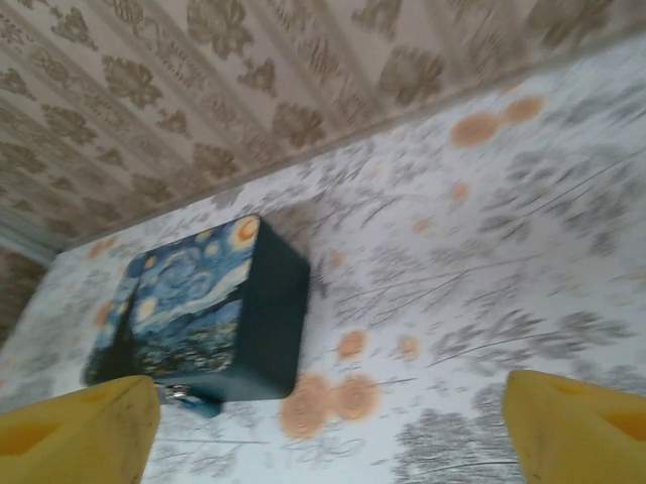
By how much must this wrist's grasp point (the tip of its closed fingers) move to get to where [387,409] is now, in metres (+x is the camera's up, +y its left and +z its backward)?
(-0.073, -0.038, -0.160)

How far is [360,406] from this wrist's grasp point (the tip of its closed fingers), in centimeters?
18.8

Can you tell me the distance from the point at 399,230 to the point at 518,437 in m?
0.248

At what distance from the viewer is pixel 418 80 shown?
0.398 meters

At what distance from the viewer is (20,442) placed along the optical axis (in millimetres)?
70

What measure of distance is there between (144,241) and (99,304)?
0.346 feet

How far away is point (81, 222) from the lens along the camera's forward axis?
2.391ft

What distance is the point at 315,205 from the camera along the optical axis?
15.96 inches

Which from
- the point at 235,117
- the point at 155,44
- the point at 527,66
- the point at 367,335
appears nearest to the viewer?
the point at 367,335

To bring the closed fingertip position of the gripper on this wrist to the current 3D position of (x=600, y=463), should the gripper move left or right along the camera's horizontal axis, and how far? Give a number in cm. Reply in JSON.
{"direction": "right", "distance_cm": 4.2}

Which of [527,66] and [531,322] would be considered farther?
[527,66]

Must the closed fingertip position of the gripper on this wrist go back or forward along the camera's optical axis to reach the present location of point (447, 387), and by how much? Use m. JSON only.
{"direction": "forward", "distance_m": 0.147}

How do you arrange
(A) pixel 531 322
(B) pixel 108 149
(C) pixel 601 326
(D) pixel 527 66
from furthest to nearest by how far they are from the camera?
1. (B) pixel 108 149
2. (D) pixel 527 66
3. (A) pixel 531 322
4. (C) pixel 601 326

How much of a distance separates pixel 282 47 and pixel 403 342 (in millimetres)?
303

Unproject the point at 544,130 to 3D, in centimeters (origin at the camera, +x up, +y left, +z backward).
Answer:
(8.7, -17.0, -30.4)

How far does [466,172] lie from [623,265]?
133 mm

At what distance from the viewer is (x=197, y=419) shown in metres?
0.334

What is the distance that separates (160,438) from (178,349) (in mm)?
126

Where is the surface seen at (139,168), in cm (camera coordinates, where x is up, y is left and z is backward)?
(10.7, 27.2, -57.3)

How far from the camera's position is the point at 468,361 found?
24.2cm

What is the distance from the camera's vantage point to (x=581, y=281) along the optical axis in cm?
23.2

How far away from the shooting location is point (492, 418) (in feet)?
0.716

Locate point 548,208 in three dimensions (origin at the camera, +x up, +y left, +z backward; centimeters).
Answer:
(2.3, -15.2, -26.8)

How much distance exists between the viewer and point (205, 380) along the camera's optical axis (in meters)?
0.262

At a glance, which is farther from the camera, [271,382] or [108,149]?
[108,149]

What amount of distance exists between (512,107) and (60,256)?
0.791m

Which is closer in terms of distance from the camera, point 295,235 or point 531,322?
point 531,322
